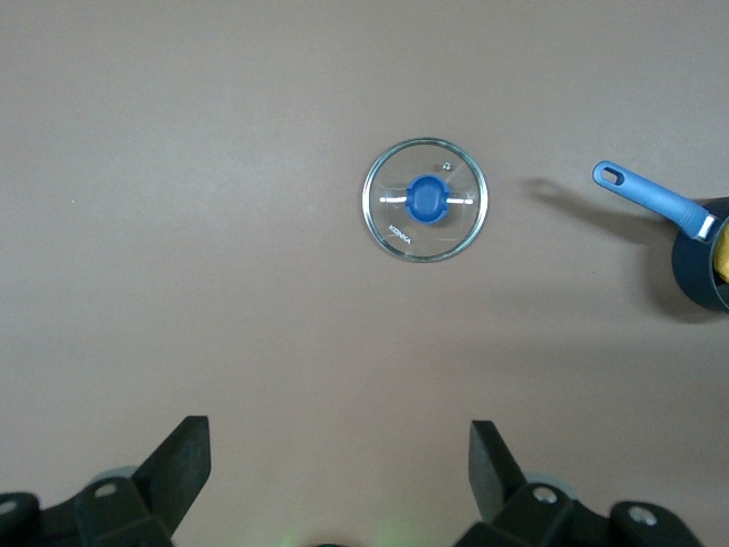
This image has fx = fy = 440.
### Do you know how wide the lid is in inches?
6.8in or so.

